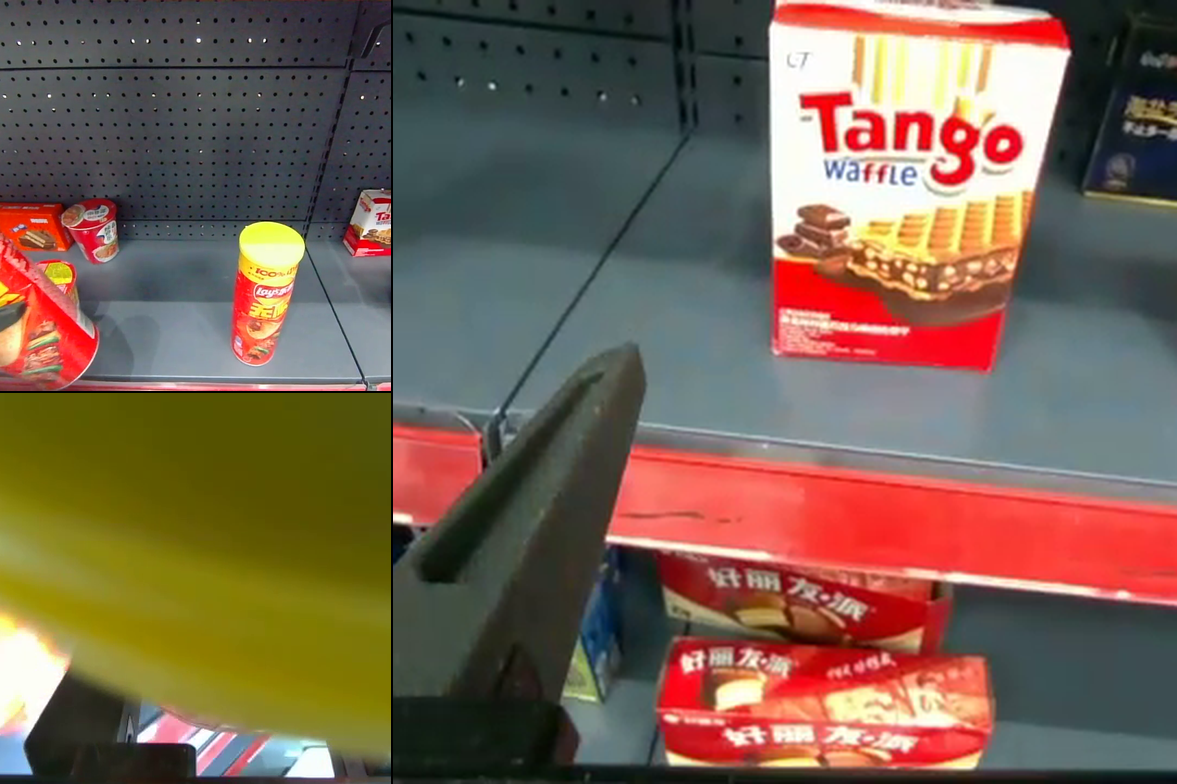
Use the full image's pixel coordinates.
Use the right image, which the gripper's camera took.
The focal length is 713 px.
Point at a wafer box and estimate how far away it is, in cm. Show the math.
Position in the image: (918, 177)
Edge pixels: (770, 185), (1036, 185)
Apparent size = 1036 - 770 = 266 px
Real size ~ 9.5 cm
Depth = focal length * real size / apparent size = 713 * 9.5 / 266 = 25.5 cm
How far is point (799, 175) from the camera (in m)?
0.254
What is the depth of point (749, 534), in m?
0.272
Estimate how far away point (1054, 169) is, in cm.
48.5
